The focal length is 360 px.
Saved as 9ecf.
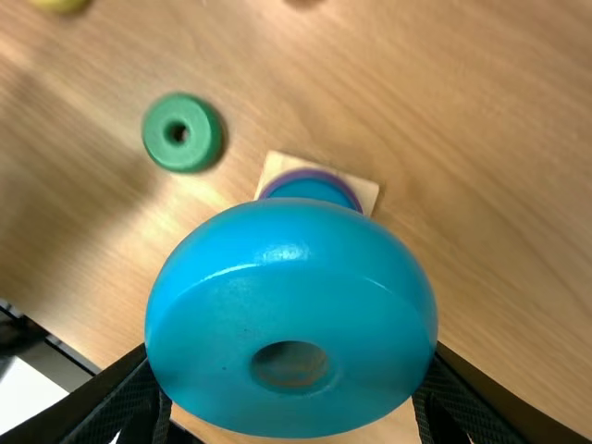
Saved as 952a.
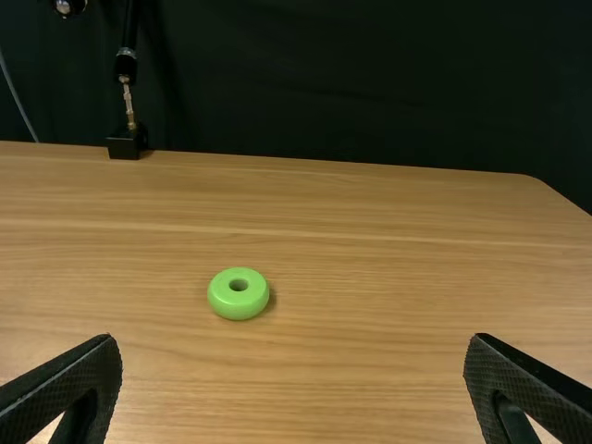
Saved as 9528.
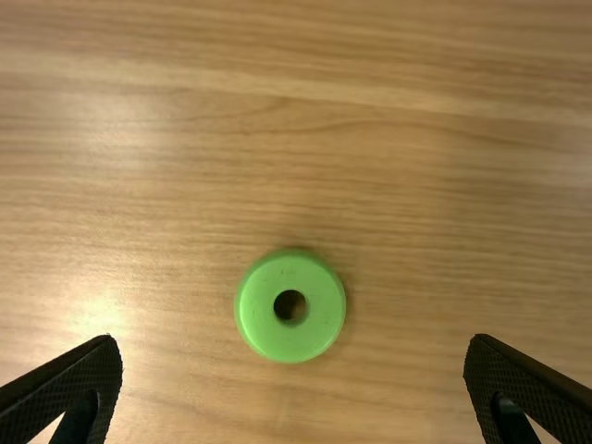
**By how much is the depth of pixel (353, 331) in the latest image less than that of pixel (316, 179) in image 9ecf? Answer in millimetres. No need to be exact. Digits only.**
53

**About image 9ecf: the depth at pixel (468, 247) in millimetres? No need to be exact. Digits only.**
278

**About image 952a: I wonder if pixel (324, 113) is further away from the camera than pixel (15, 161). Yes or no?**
Yes

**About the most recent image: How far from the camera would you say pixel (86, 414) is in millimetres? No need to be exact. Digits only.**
83

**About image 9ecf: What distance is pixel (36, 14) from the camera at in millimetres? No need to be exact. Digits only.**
272

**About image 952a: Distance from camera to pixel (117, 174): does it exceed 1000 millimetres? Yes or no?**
No

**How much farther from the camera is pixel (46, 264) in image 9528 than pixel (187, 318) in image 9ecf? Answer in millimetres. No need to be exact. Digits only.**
113

